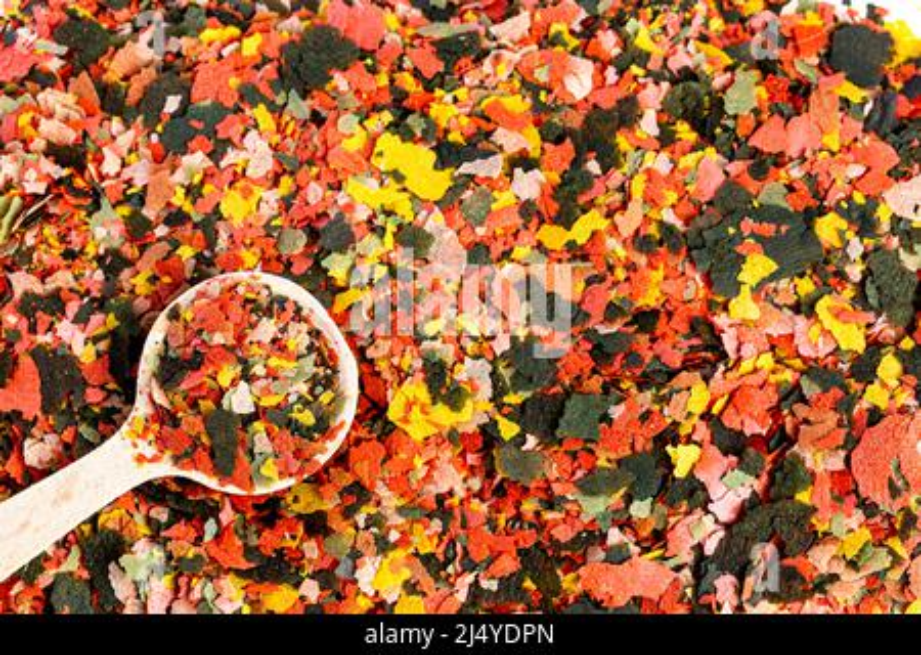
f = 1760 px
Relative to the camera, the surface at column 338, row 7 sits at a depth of twenty-four centimetres.
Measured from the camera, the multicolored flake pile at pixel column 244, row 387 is twenty-two centimetres away.
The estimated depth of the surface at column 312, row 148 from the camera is twenty-three centimetres.
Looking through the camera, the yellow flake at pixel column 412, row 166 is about twenty-three centimetres away.
